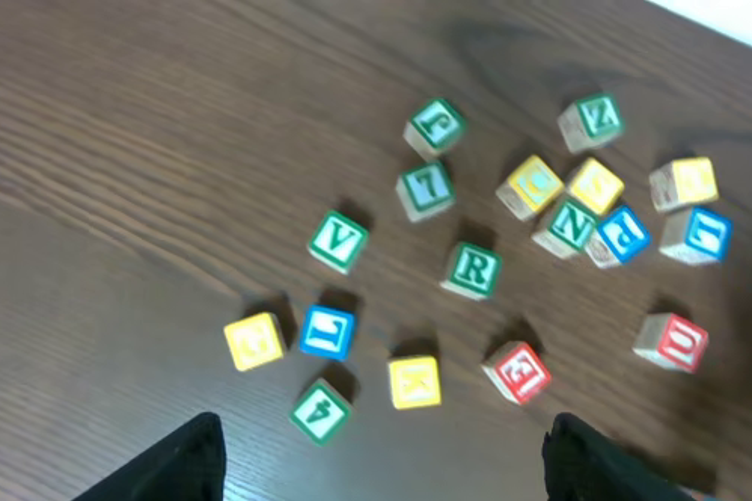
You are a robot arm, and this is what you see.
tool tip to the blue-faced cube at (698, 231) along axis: 25.1 cm
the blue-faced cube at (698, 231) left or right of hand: right
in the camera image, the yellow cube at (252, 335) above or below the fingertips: above
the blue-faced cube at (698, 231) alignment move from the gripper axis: right 22.5 cm / down 5.6 cm
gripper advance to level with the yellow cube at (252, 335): 19.2 cm
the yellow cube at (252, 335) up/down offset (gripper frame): down 10.5 cm
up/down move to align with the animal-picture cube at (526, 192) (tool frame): down 3.0 cm
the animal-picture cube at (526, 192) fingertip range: 27.9 cm
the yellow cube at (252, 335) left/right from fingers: left 8.3 cm
